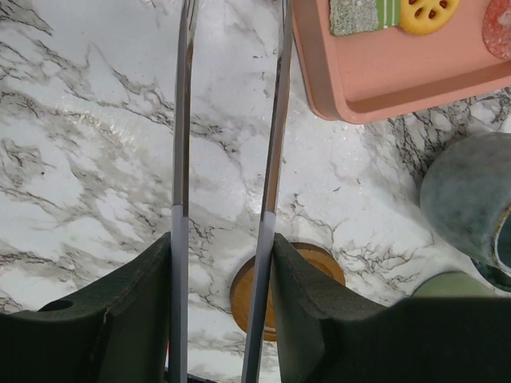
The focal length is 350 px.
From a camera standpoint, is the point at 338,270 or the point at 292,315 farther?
the point at 338,270

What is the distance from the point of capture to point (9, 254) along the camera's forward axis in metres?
0.26

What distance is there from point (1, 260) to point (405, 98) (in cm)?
32.2

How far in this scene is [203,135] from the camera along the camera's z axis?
9.91 inches

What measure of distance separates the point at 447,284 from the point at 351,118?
0.752 feet

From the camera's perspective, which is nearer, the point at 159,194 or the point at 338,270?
the point at 159,194

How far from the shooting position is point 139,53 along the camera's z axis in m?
0.22

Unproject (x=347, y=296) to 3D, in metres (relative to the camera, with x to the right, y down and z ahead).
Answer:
(0.021, 0.025, 0.082)

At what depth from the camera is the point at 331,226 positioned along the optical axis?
1.016 ft

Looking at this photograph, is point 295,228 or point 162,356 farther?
point 295,228

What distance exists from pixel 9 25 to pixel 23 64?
0.071ft

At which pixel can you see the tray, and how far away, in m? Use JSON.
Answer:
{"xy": [409, 88], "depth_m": 0.249}

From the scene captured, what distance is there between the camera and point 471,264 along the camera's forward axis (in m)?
0.37

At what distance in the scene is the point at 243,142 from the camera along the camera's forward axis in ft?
0.85

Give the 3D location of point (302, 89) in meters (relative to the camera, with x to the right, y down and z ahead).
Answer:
(0.033, -0.074, 0.253)

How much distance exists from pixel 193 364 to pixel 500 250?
296 millimetres

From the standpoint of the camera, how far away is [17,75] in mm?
211

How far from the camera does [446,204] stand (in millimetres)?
260
